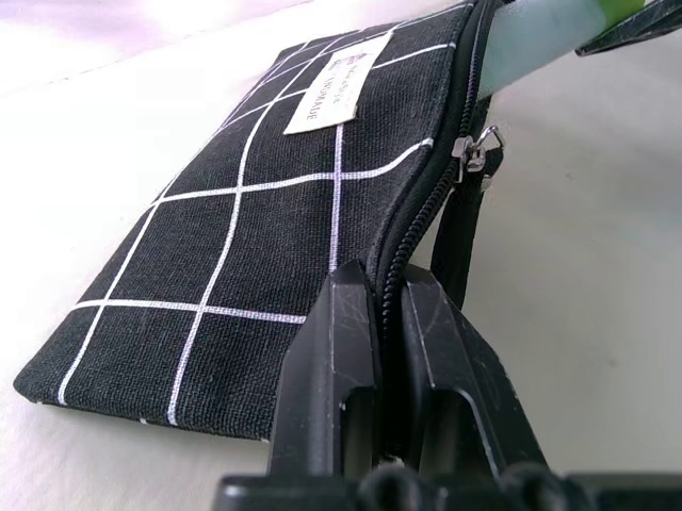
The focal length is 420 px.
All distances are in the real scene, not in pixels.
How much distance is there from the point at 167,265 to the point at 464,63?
105 mm

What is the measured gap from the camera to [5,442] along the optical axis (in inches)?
4.45

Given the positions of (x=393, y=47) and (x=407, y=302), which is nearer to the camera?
(x=407, y=302)

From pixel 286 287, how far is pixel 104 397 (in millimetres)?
55

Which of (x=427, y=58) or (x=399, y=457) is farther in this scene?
(x=427, y=58)

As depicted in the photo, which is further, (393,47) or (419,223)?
(393,47)

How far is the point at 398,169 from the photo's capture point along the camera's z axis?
0.107 m

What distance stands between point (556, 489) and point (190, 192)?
137 mm

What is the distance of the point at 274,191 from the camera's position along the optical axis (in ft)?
0.416

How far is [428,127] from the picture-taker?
0.358 ft

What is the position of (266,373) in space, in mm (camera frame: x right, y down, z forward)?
(-17, 27, 97)

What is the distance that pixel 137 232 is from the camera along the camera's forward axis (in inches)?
5.61

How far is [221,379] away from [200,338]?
0.013m

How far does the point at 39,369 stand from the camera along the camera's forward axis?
12.1 cm

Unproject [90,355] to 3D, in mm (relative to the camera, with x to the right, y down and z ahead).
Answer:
(-71, 28, 117)

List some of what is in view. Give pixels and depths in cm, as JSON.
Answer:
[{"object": "grid pouch", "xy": [268, 224], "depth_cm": 12.5}]

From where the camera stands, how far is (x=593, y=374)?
152 mm

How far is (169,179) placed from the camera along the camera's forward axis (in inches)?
6.60
